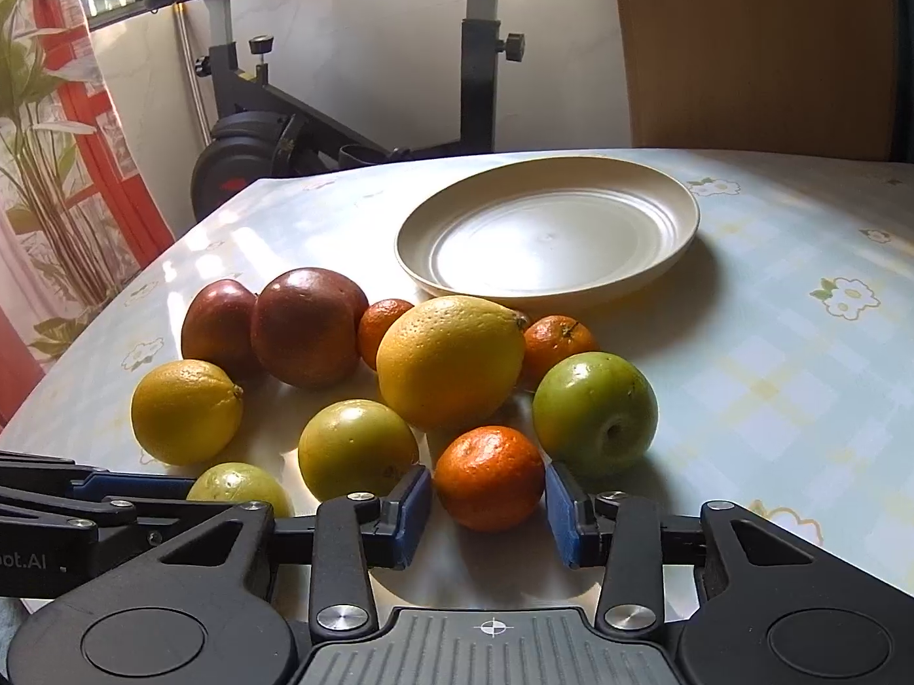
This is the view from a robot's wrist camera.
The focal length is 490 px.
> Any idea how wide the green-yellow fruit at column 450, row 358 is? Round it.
6 cm
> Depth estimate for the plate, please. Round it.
33 cm
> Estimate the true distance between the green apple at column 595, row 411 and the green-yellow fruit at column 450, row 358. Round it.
6 cm
